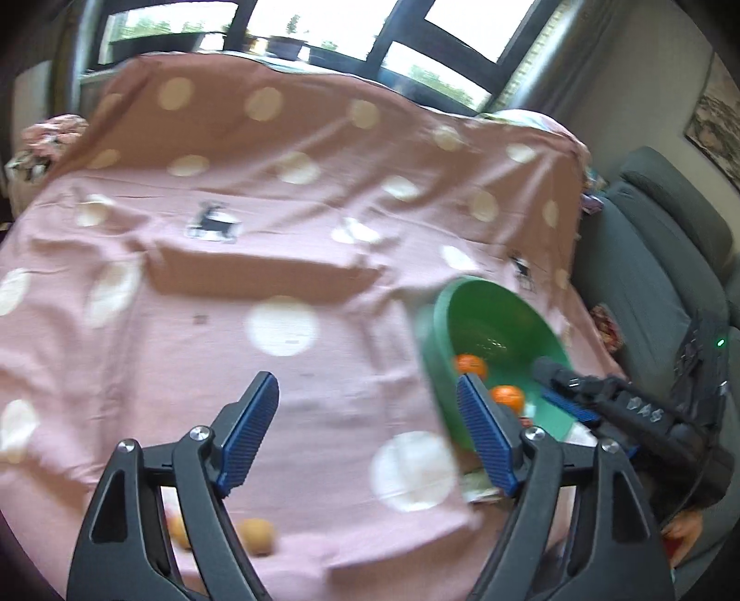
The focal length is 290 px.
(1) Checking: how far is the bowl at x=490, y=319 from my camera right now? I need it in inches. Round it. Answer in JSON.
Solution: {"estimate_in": 13}
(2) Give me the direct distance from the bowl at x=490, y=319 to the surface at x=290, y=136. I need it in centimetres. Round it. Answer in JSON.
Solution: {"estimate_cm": 45}
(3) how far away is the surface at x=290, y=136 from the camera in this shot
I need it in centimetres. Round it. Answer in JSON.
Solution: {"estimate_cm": 43}
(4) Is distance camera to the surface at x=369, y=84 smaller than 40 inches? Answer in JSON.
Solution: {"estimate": true}
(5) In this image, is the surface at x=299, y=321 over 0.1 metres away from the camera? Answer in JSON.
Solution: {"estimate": true}
